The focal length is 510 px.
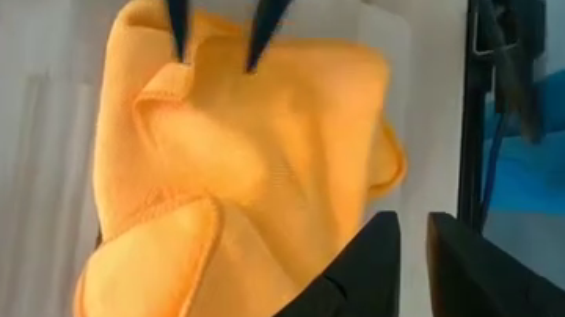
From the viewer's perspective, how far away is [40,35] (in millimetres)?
265

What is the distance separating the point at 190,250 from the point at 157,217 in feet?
0.079

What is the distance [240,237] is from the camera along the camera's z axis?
0.264m

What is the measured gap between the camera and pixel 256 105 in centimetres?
28.3

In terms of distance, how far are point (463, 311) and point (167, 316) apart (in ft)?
0.646

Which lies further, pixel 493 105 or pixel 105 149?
pixel 493 105

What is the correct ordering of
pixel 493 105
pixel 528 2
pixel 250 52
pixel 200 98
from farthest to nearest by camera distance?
pixel 493 105 → pixel 528 2 → pixel 200 98 → pixel 250 52

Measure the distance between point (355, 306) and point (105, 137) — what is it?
0.224 meters

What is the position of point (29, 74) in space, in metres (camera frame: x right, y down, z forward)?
(-0.117, -0.040, 0.262)

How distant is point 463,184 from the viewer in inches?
14.14

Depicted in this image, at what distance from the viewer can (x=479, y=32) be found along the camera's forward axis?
35.5cm

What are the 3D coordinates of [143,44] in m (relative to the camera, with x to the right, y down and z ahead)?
(-0.069, -0.058, 0.275)

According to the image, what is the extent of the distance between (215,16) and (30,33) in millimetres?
89

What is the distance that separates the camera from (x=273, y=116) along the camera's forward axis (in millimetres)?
285

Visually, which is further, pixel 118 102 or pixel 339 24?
pixel 339 24

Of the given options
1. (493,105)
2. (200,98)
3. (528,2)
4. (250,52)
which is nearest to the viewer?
(250,52)

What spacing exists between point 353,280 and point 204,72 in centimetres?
22.2

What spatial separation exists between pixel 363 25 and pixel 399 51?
0.105ft

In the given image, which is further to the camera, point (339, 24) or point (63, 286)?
point (339, 24)

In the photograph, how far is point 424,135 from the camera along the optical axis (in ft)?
1.143

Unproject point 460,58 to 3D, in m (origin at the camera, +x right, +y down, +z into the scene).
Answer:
(0.134, -0.075, 0.366)

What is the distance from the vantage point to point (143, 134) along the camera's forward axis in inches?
10.63

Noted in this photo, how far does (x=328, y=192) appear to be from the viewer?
29.0 centimetres
